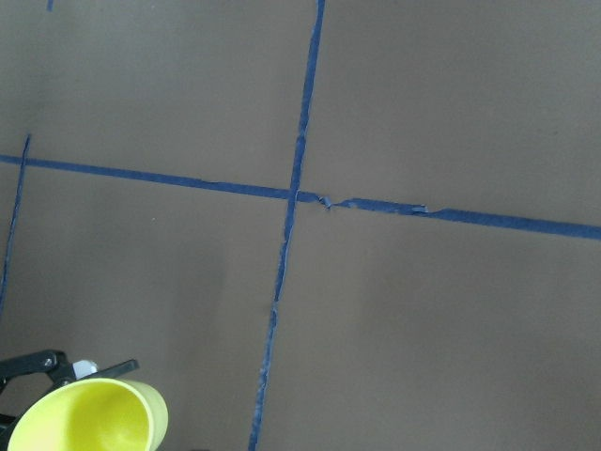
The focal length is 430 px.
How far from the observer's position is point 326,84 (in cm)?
41.5

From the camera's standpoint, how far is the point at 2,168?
23.48 inches

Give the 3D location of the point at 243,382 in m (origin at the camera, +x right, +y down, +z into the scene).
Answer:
(-0.057, 0.156, 0.426)

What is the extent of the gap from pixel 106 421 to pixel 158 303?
0.544 ft

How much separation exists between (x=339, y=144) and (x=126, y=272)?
0.930 ft

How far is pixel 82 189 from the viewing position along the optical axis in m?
0.533

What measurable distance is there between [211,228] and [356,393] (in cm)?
21.5

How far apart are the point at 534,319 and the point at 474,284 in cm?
5.0

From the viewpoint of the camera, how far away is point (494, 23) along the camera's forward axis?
359mm

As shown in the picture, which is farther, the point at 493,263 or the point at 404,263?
the point at 404,263

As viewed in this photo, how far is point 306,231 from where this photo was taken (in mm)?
412

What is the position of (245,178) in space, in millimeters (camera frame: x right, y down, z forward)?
(-57, -46, 442)

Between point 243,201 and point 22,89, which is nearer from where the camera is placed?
point 243,201

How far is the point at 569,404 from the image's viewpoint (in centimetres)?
31.9

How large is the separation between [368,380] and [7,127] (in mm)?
583

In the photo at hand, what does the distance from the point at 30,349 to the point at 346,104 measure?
0.492 meters

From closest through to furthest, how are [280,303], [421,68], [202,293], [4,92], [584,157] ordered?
[584,157] → [421,68] → [280,303] → [202,293] → [4,92]

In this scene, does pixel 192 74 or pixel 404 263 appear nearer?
pixel 404 263

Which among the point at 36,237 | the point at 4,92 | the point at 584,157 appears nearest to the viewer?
the point at 584,157

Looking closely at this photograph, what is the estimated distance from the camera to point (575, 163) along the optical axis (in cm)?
32.9

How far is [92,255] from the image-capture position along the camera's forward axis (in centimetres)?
51.8

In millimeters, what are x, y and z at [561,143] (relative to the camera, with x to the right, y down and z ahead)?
(199, -62, 333)

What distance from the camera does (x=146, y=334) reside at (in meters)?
0.477
